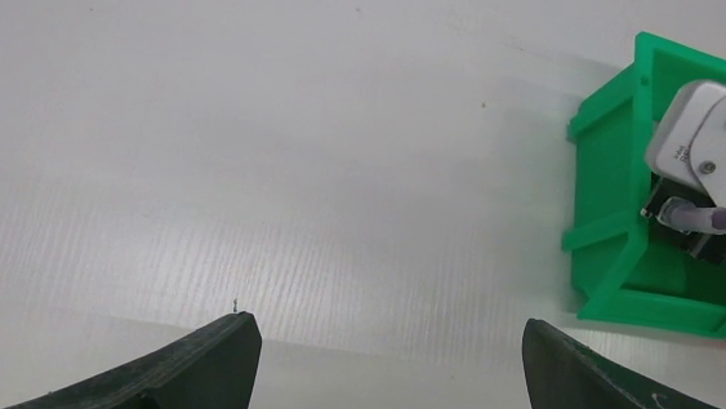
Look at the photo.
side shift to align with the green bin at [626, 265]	Right 13.6 cm
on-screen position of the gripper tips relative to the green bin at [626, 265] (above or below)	Below
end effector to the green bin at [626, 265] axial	11.1 cm
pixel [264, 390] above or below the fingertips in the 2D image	Below
